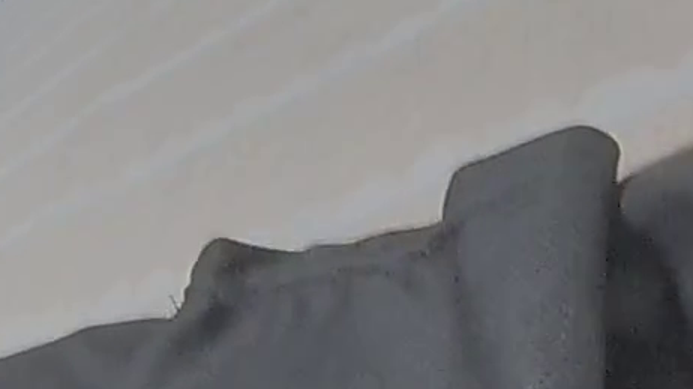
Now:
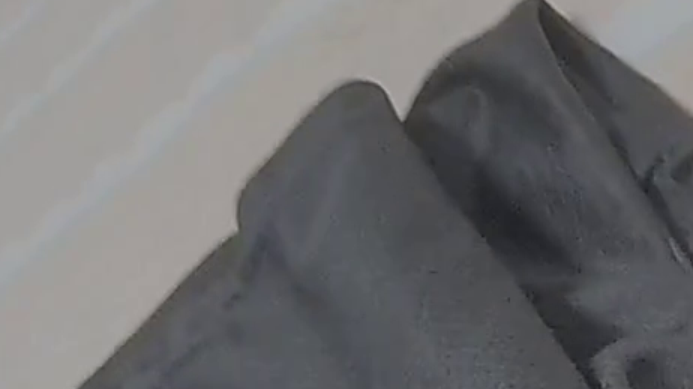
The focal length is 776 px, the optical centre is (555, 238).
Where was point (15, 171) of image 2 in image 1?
[273, 42]
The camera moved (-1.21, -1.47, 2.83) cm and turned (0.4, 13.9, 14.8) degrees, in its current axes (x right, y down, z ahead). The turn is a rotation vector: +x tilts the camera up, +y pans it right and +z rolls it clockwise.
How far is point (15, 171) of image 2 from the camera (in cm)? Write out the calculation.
In image 1: (273, 42)
Lens distortion: too large to triangulate
Depth: about 26.1 cm
